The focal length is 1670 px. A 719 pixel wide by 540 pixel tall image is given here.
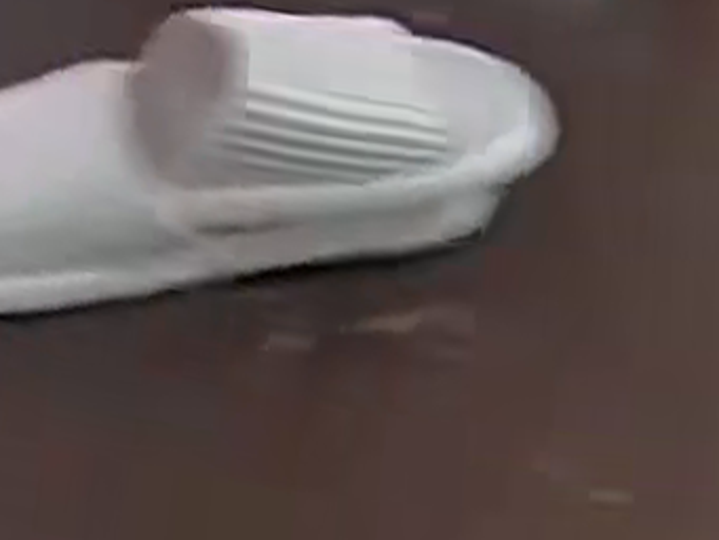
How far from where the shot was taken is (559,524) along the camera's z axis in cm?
61.9

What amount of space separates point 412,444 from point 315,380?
4.5 centimetres

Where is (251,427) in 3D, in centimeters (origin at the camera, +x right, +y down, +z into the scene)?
(-4.0, 5.9, 63.0)

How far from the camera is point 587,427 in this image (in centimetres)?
63.2

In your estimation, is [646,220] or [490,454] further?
[646,220]

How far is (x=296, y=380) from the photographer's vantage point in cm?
64.0

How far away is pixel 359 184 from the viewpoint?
633mm

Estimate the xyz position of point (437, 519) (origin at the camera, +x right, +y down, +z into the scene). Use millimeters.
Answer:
(29, 93, 619)

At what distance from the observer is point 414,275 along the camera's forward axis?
0.656 metres

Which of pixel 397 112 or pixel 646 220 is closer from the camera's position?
pixel 397 112

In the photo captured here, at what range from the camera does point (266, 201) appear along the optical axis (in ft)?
2.060

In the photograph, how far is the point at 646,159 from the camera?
3.012 ft

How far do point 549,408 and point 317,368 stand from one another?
0.296 ft

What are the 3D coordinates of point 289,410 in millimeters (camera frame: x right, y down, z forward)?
(-26, 53, 635)

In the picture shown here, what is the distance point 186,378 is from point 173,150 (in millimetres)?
86

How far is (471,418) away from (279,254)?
96mm

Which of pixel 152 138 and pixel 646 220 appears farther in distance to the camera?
pixel 646 220

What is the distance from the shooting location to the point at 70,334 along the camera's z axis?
0.634 m

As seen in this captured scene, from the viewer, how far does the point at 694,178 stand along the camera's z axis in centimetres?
90.8

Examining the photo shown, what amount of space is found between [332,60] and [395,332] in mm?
108

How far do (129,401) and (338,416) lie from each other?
0.078 metres
